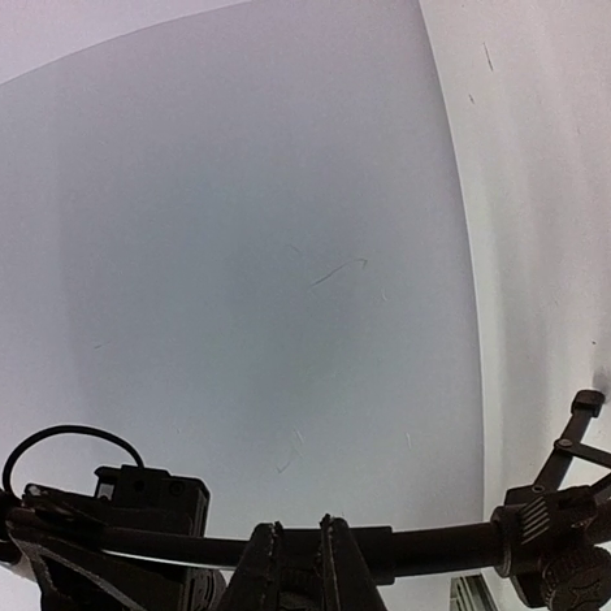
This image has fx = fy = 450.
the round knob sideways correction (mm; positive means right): 71
